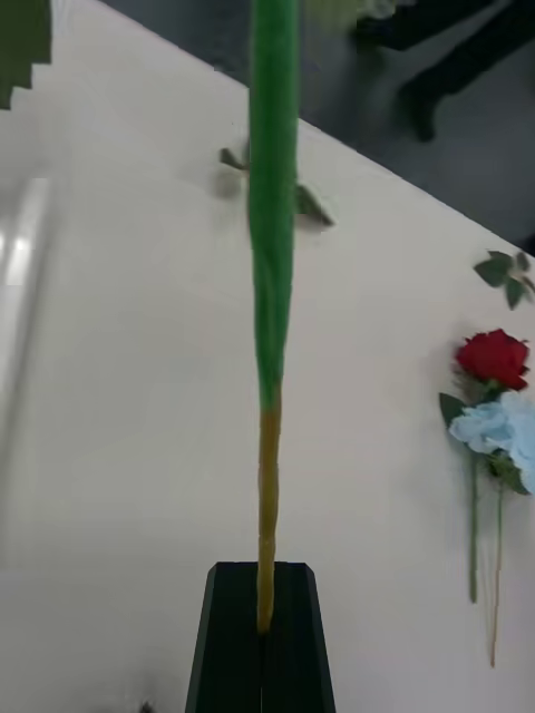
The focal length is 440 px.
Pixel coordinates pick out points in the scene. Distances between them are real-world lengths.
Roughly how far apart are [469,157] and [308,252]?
229.4 cm

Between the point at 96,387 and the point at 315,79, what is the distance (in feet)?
6.13

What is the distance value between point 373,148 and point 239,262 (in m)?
1.72

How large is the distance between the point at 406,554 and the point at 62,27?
1.922ft

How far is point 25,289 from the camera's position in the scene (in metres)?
0.30

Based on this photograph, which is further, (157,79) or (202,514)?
(157,79)

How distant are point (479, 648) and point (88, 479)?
0.46 metres

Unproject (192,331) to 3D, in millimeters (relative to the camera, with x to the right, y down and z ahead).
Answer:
(-62, -22, 373)

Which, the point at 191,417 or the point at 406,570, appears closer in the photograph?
the point at 191,417

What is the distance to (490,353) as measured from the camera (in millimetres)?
521

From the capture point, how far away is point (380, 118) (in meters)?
1.93

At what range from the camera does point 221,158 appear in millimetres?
394

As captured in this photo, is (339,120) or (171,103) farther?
(339,120)

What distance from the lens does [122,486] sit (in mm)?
314

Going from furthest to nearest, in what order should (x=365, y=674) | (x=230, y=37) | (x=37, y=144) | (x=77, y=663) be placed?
(x=230, y=37) → (x=365, y=674) → (x=37, y=144) → (x=77, y=663)

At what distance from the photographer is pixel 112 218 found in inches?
14.07

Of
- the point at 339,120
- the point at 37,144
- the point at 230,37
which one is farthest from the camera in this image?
the point at 339,120

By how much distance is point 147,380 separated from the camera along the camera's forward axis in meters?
0.34

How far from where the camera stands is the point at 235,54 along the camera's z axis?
1.55 m

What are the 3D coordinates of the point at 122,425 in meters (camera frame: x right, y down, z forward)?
(-0.106, 0.051, 0.325)

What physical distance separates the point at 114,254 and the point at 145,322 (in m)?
0.06

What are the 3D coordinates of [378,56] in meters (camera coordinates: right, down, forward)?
(0.533, -1.417, 2.034)

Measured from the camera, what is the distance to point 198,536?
0.34m
